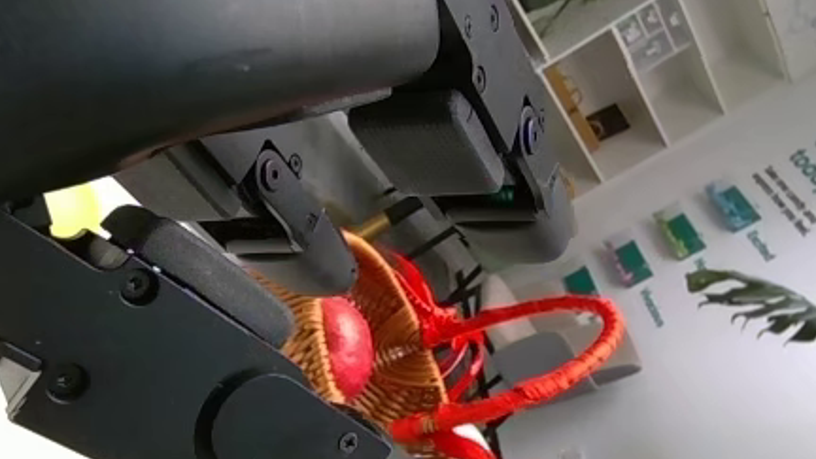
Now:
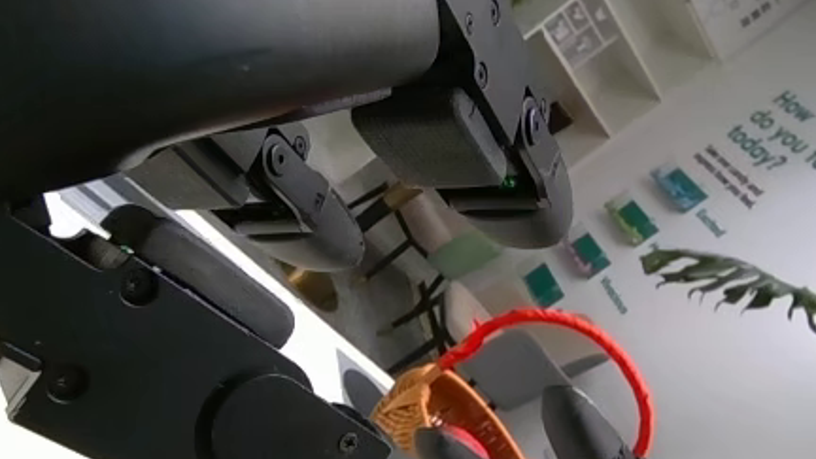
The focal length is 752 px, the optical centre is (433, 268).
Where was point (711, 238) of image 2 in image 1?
[759, 262]
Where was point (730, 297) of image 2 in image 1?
[774, 326]
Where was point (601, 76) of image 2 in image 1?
[666, 83]
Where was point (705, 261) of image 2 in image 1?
[753, 286]
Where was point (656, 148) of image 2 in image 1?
[713, 163]
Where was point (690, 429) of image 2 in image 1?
[714, 452]
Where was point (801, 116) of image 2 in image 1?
out of view
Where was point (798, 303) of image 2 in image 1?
out of view
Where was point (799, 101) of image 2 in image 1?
out of view
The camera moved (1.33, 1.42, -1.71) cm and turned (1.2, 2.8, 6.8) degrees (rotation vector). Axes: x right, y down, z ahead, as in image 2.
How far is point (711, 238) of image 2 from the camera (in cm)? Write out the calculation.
Same point in image 1: (759, 262)
Lens distortion: small
Without the rotation = (759, 262) rotated by (-1.2, -2.8, -6.8) degrees = (714, 242)
Disparity in y = 242 − 238 = 4 px, too small to triangulate
Estimated depth ≈ 336.1 cm
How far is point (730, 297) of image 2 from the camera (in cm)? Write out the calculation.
Same point in image 1: (774, 326)
Lens distortion: small
Without the rotation = (774, 326) rotated by (-1.2, -2.8, -6.8) degrees = (736, 303)
Disparity in x = 736 − 730 = 6 px, too small to triangulate
Estimated depth ≈ 187.6 cm
